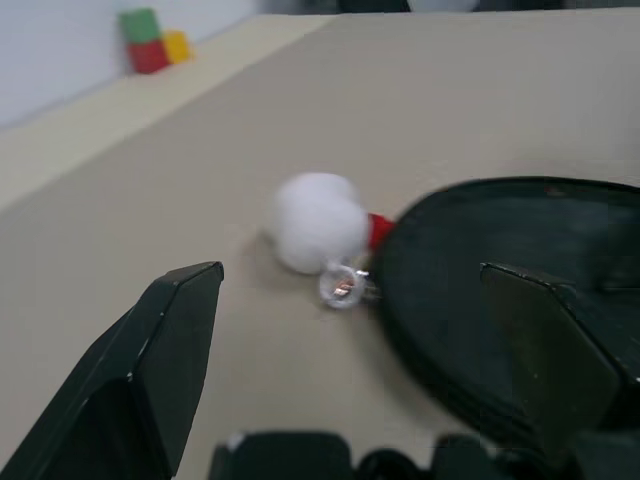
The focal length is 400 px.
Q1. Distance from the surface at [419, 203] to the surface at [372, 336] (mm)? Leave out the unit.
A1. 98

Q2. What is the Euclidean distance between the surface at [357, 381] and the surface at [457, 396] (mm)? Leave out the unit.
A2. 47

Q3. Depth to the surface at [407, 271], please. Measure in mm. Leave out the unit.
A3. 215

Q4. From where this photo was taken, how far away is the surface at [372, 336] (mm)? Leave out the unit.
A4. 206

Q5. The surface at [457, 396] is how far from the camera (mm)? Leave out the unit.
A5. 162

Q6. Measure the surface at [622, 334] to the surface at [407, 271], straight line. Measure in mm. Leave out the unit.
A6. 150

